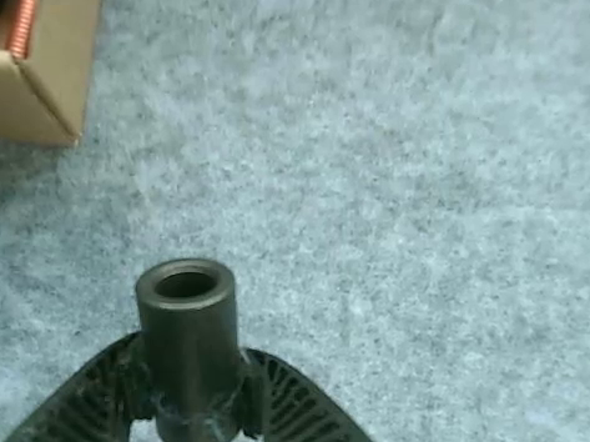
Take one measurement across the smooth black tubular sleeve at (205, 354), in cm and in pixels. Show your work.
Actual size ≈ 1.8 cm
Edges: (144, 361), (240, 351)
Size in pixels = √((240 - 144)² + (361 - 351)²) = 97 px
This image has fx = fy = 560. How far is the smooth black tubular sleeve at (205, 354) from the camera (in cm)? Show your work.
Distance from the camera = focal length · actual size / size in pixels = 560 · 1.8 / 97 = 10.4 cm
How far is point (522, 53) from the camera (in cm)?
17.9
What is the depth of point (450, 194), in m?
0.171
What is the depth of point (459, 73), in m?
0.177
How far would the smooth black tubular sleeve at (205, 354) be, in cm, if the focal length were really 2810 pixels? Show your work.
Distance from the camera = focal length · actual size / size in pixels = 2810 · 1.8 / 97 = 52.1 cm
